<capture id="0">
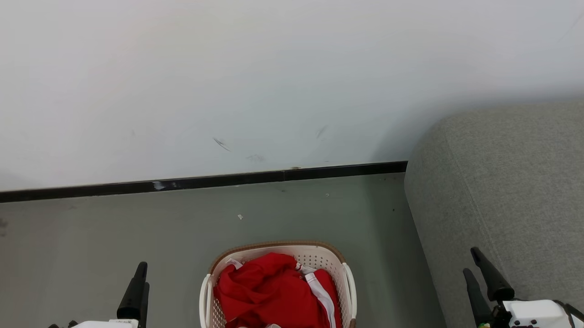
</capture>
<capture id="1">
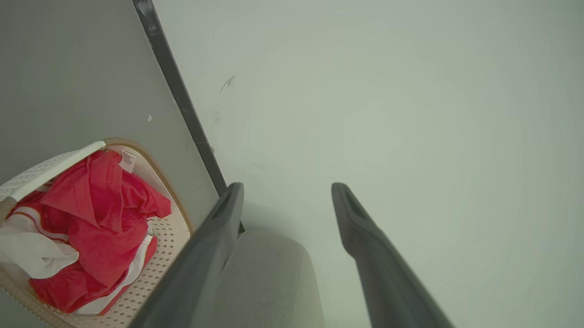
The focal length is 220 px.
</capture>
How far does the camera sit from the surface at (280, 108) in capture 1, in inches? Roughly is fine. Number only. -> 22
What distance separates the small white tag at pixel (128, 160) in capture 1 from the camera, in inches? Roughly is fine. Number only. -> 14
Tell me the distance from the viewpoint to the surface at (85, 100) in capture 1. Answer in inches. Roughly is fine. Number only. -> 15
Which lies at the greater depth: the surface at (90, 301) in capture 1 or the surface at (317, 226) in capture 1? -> surface at (317, 226) in capture 1
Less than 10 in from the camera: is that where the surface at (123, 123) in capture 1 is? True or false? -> False
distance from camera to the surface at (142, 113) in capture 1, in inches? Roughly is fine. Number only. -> 20
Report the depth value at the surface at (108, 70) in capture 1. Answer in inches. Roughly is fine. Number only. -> 17
